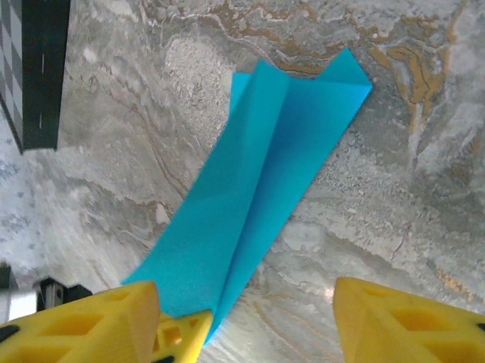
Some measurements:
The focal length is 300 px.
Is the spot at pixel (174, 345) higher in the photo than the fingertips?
no
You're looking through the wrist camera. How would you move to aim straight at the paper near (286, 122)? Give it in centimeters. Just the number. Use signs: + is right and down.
1.9, -3.9
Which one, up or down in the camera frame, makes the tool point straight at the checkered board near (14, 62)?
up
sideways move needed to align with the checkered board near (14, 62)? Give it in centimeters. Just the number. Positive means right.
-26.2
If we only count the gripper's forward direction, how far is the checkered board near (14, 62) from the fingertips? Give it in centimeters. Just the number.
29.2
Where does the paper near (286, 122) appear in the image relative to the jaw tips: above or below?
above
